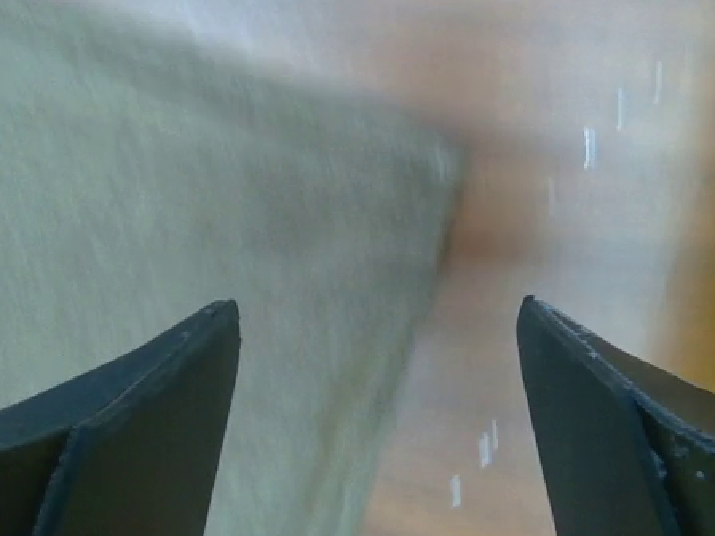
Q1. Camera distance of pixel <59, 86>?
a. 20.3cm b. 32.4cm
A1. a

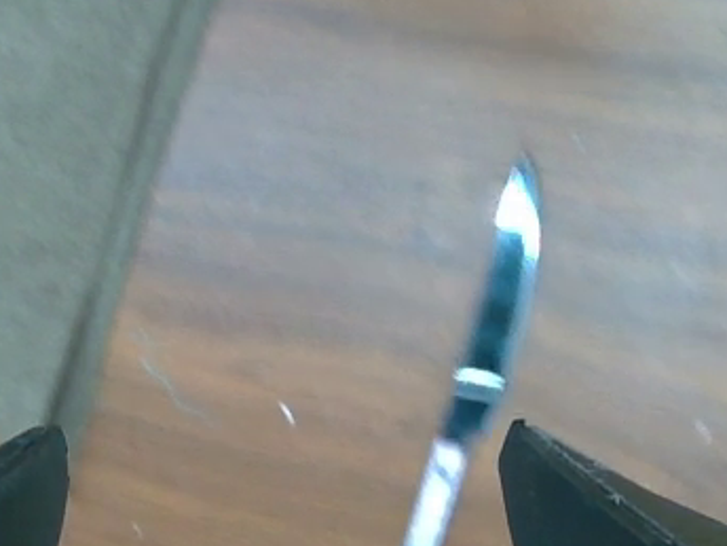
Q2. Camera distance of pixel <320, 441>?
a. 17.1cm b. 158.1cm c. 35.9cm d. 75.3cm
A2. c

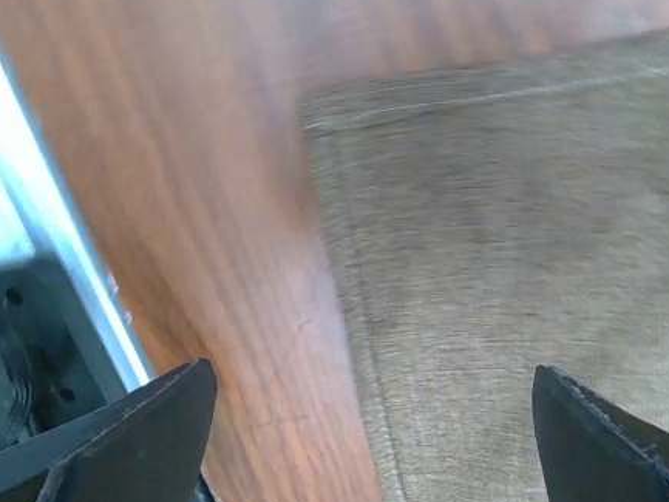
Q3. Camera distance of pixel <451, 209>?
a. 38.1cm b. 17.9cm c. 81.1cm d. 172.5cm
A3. b

